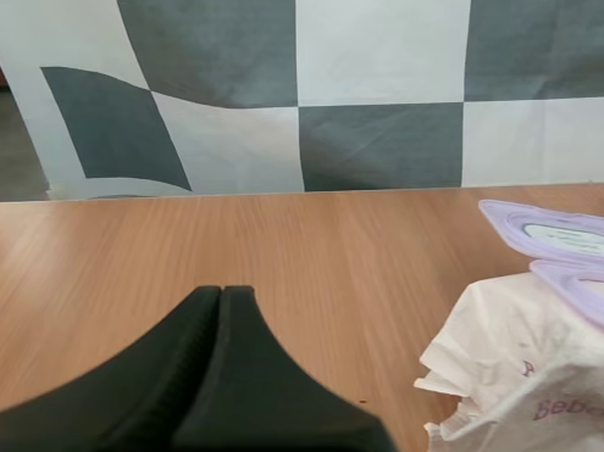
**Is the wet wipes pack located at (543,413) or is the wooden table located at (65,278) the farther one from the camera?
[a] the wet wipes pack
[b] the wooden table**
b

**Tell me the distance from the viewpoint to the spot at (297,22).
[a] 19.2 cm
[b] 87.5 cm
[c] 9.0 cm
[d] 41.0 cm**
d

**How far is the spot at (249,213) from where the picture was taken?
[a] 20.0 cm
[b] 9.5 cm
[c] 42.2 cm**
c

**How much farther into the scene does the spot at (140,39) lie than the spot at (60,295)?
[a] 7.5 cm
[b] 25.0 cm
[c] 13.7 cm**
a

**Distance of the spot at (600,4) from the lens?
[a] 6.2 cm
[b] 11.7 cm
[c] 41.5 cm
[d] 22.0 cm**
c

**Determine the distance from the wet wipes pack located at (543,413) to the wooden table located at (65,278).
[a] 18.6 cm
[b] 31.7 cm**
b

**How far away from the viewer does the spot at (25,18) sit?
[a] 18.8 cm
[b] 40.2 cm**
b

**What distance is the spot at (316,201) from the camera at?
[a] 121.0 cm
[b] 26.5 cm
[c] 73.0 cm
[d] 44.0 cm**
d

